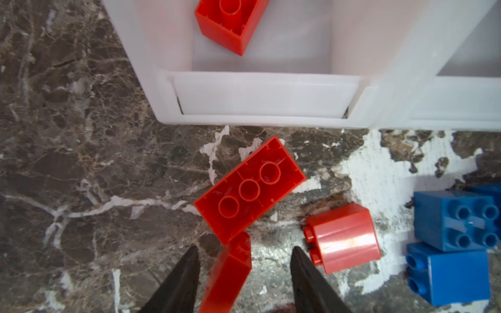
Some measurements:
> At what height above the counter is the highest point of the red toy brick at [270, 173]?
2.3 cm
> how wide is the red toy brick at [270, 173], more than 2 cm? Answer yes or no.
yes
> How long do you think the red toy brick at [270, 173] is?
6.3 cm
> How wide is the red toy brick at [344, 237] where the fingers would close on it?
4.0 cm
